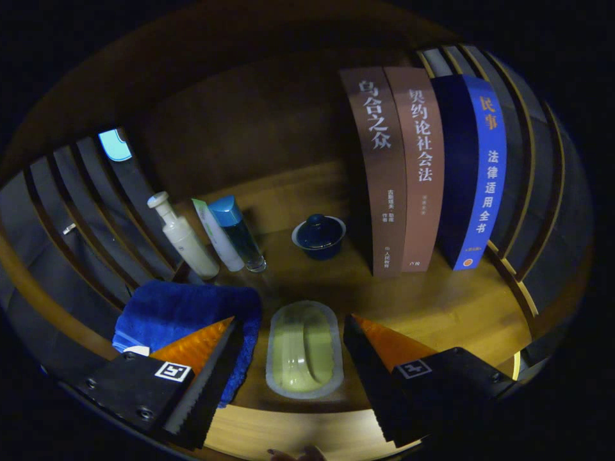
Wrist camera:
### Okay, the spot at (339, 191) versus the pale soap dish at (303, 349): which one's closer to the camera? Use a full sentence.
In this photo, of the spot at (339, 191) and the pale soap dish at (303, 349), the one closer to the camera is the pale soap dish at (303, 349).

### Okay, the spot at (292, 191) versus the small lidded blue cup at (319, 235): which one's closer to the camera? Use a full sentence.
In this photo, of the spot at (292, 191) and the small lidded blue cup at (319, 235), the one closer to the camera is the small lidded blue cup at (319, 235).

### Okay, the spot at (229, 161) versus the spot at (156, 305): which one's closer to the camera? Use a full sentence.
In this photo, of the spot at (229, 161) and the spot at (156, 305), the one closer to the camera is the spot at (156, 305).

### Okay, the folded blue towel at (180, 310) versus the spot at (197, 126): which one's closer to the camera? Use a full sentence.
In this photo, of the folded blue towel at (180, 310) and the spot at (197, 126), the one closer to the camera is the folded blue towel at (180, 310).

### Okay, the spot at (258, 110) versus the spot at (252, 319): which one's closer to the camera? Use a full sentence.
In this photo, of the spot at (258, 110) and the spot at (252, 319), the one closer to the camera is the spot at (252, 319).

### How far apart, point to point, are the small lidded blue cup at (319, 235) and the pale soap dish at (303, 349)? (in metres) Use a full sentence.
The real-world distance between the small lidded blue cup at (319, 235) and the pale soap dish at (303, 349) is approximately 0.166 metres.

